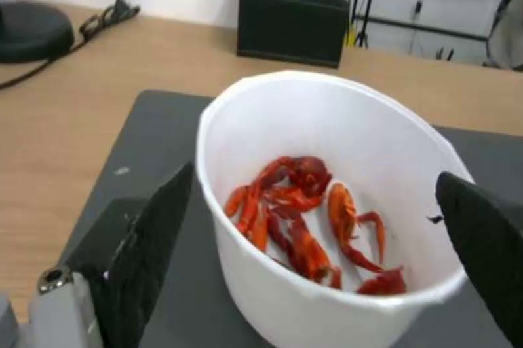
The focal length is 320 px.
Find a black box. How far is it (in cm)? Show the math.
Location: (292, 20)
Endpoints: (238, 11), (346, 24)
Apparent span = √((346 − 238)² + (24 − 11)²) = 109 px
True span ≈ 19.6 cm
Depth = focal length × true span ÷ apparent span = 320 × 19.6 ÷ 109 = 57.5 cm
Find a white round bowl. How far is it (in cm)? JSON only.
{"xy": [375, 144], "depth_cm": 34.0}
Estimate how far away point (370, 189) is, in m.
0.34
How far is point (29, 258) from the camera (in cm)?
27.2
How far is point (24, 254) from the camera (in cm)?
27.4
